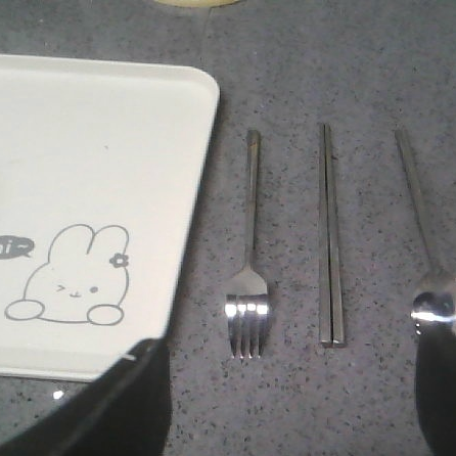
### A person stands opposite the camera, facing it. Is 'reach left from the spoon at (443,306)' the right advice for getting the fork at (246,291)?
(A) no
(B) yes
(A) no

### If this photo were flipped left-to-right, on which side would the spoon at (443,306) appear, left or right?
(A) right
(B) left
(B) left

